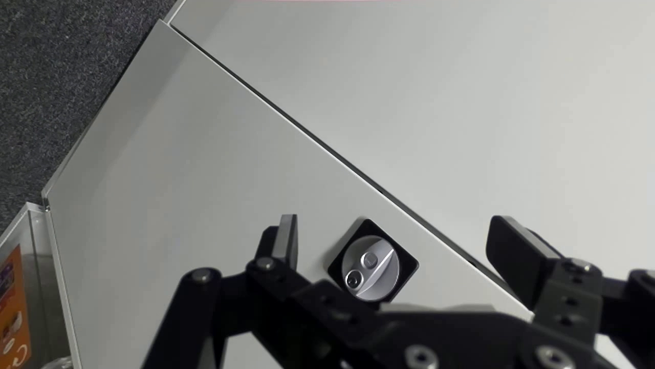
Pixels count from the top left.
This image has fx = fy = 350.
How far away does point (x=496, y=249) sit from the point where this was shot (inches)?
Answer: The depth is 6.3 inches.
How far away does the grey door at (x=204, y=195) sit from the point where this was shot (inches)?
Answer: The depth is 24.6 inches.
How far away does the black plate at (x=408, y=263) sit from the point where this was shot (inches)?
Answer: The depth is 15.1 inches.
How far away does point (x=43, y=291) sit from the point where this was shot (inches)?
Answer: The depth is 33.9 inches.
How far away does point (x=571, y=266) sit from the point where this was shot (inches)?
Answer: The depth is 4.4 inches.
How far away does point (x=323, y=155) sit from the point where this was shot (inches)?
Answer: The depth is 19.8 inches.
